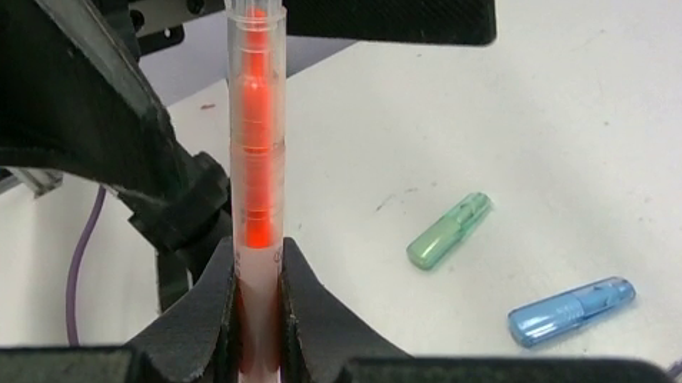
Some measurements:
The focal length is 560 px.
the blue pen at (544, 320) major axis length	0.09 meters
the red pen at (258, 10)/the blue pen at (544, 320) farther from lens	The blue pen
